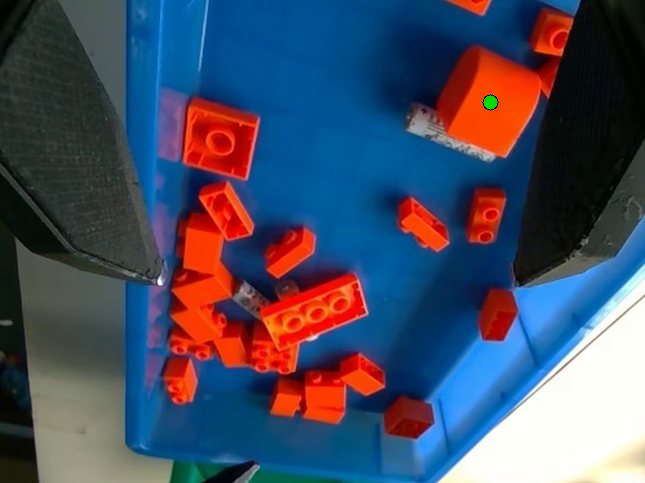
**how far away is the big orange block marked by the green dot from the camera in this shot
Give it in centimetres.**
20.0 centimetres

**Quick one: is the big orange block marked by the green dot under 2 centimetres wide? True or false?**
false

